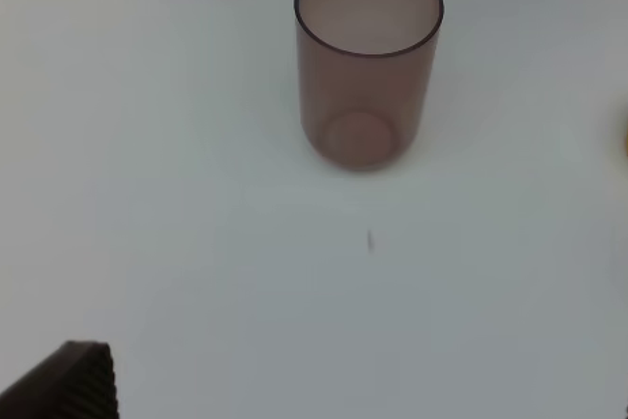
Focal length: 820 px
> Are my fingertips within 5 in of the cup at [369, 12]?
No.
